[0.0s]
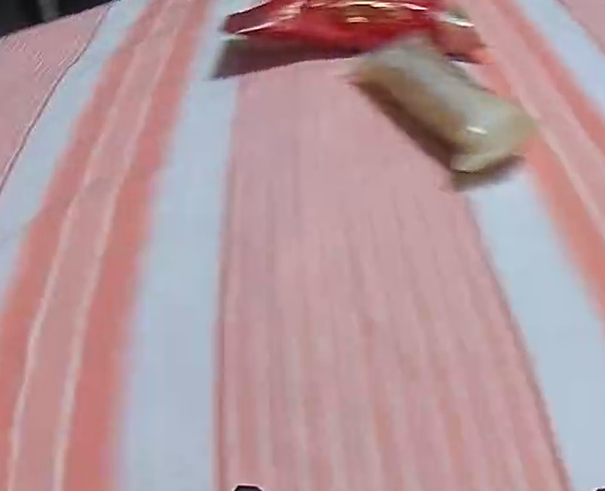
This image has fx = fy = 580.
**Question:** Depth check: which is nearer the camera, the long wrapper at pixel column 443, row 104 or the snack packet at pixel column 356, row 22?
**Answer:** the long wrapper

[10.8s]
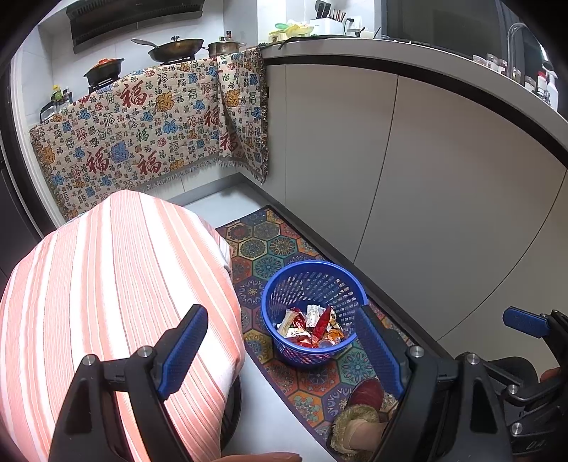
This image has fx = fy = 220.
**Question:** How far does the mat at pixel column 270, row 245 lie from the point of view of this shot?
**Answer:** approximately 985 mm

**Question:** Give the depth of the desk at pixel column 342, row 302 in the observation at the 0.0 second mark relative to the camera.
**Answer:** approximately 169 mm

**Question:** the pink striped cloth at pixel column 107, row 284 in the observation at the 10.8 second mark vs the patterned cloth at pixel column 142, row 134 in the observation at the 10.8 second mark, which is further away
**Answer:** the patterned cloth

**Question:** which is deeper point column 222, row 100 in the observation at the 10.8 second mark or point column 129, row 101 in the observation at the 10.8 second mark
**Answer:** point column 222, row 100 in the observation at the 10.8 second mark

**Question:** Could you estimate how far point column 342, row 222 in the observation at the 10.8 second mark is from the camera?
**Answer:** approximately 723 mm

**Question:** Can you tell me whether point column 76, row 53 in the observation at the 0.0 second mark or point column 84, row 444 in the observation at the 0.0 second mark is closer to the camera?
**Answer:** point column 84, row 444 in the observation at the 0.0 second mark

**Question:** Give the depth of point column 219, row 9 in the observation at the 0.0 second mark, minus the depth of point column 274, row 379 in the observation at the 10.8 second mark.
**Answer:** -232 mm

